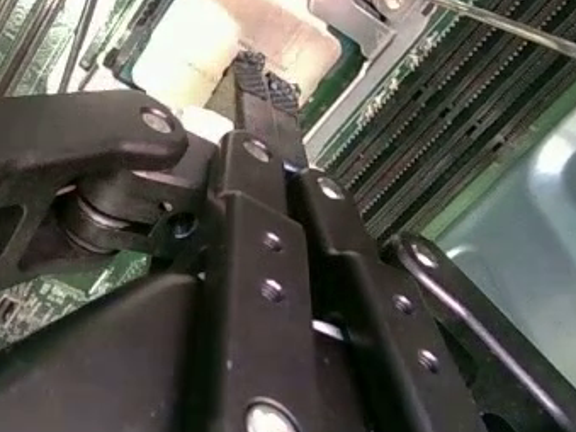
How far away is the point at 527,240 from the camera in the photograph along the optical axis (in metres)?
0.20

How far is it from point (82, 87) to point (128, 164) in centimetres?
7.8

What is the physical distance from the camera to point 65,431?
60 mm

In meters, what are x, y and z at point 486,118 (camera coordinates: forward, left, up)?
(0.194, -0.055, 0.028)

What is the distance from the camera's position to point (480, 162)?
20.3 centimetres

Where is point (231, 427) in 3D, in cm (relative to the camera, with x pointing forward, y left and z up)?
(6.2, 0.5, -1.9)

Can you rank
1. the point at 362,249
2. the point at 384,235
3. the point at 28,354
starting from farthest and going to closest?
the point at 384,235 → the point at 362,249 → the point at 28,354

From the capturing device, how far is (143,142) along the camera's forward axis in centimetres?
10.3

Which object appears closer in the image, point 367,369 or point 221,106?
point 367,369

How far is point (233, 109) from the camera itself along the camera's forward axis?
0.468 feet

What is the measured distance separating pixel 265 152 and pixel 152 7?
5.8cm

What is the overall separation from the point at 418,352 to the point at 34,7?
0.409ft

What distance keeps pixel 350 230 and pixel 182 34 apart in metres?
0.07

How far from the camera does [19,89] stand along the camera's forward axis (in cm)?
17.1

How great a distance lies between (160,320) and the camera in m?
0.08

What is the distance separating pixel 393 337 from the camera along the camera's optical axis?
0.292 ft

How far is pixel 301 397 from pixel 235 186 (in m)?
0.04

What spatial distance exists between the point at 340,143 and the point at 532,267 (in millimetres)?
60

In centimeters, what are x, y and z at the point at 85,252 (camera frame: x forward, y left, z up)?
(10.8, 3.3, -0.6)

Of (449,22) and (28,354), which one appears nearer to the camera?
(28,354)

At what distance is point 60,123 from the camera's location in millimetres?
94

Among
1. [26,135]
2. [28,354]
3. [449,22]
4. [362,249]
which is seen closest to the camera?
[28,354]

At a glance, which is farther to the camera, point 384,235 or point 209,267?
point 384,235
